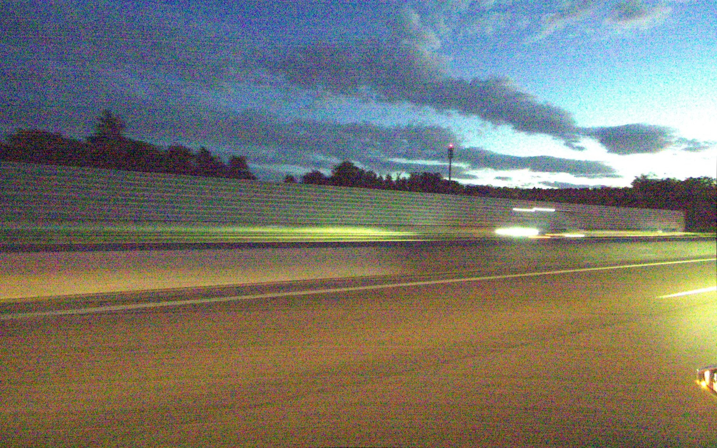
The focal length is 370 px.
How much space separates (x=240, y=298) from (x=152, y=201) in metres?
20.8

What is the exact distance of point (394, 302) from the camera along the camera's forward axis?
23.6 feet

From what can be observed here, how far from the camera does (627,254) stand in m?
17.3

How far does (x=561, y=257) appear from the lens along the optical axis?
14.6 metres

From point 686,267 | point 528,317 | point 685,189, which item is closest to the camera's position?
point 528,317

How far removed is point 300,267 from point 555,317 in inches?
223

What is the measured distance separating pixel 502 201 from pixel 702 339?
38.2 m

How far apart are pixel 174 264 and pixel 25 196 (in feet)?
67.4

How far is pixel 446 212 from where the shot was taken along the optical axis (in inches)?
1470

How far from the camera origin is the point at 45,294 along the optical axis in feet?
21.7

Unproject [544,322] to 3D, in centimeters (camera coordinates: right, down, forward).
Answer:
(293, 147, 588)

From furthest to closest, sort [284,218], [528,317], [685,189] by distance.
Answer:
1. [685,189]
2. [284,218]
3. [528,317]

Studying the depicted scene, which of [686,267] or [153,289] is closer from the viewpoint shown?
[153,289]

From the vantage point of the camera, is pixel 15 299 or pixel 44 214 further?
pixel 44 214

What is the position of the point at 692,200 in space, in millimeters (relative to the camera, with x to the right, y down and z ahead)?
(69737, -5339, 77326)

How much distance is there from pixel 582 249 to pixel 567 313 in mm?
10639

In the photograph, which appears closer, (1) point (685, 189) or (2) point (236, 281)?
(2) point (236, 281)

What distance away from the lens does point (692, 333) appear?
540 cm

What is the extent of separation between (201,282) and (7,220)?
68.4 ft

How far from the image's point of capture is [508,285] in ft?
30.9

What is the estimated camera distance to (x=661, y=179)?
254ft

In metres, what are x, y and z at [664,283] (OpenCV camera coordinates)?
(8.50, 1.53, 10.30)

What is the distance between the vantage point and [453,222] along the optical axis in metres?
37.9
